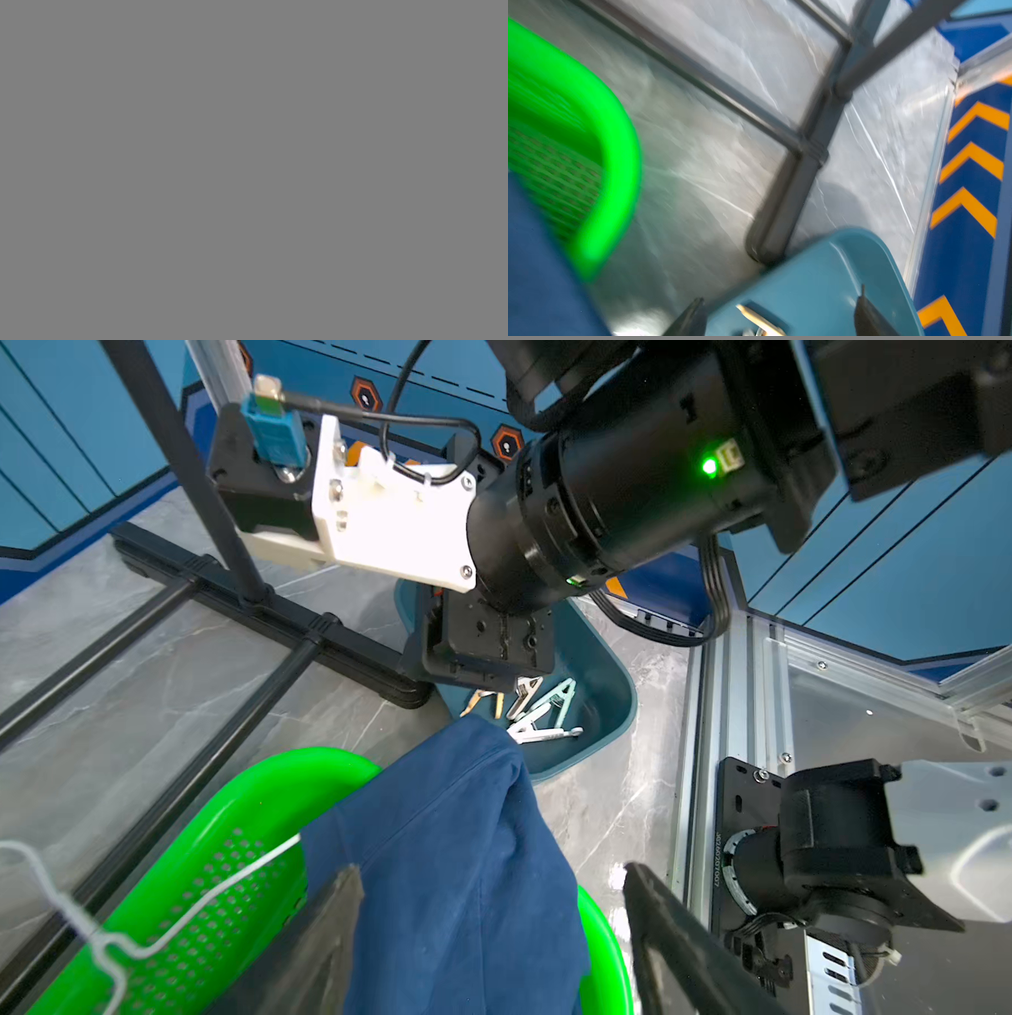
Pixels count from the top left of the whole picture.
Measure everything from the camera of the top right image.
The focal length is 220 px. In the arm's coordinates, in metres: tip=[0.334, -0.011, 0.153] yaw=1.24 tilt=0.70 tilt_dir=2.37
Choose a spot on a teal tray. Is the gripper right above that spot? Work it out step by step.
Teal tray: at (812, 273)
Where the gripper would land: (735, 258)
Gap right in the picture ≈ 0.088 m
Gap up in the picture ≈ -0.019 m
Picture right, in the arm's axes = (cos(yaw), sin(yaw)) = (cos(1.24), sin(1.24)) = (0.325, 0.946)
Picture up, in the arm's axes = (-sin(yaw), cos(yaw)) = (-0.946, 0.325)
Move = gap right × picture right + gap up × picture up = 0.088 × (0.325, 0.946) + (-0.019) × (-0.946, 0.325) = (0.047, 0.077) m
Target = tip + move = (0.334, -0.011) + (0.047, 0.077) = (0.381, 0.066) m
Length of the move = √(0.047² + 0.077²) = 0.090 m
Lined up (within 0.02 m)? 0.090 ≥ 0.02, so no
